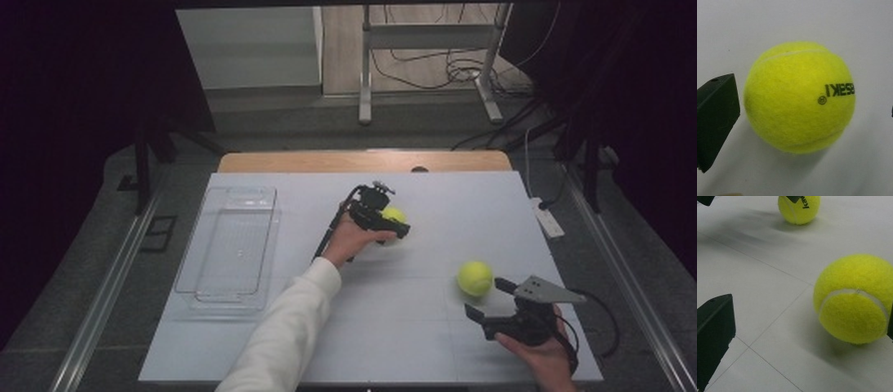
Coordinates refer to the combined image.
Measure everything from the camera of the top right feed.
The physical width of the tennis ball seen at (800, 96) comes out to 6 centimetres.
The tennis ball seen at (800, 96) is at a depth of 8 centimetres.
